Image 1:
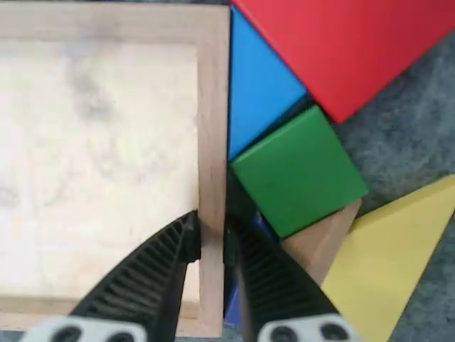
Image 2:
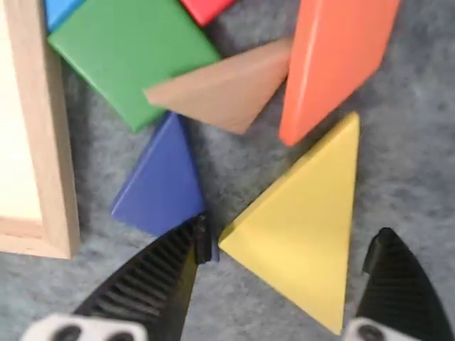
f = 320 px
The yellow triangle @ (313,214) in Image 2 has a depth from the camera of 4.6 in.
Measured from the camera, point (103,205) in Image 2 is 5.1 in away.
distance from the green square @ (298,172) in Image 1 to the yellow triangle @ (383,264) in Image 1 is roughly 2.2 in
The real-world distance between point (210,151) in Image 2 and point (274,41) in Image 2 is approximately 1.7 in.
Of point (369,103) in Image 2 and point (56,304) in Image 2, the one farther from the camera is point (56,304) in Image 2.
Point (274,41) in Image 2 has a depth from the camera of 3.8 in.
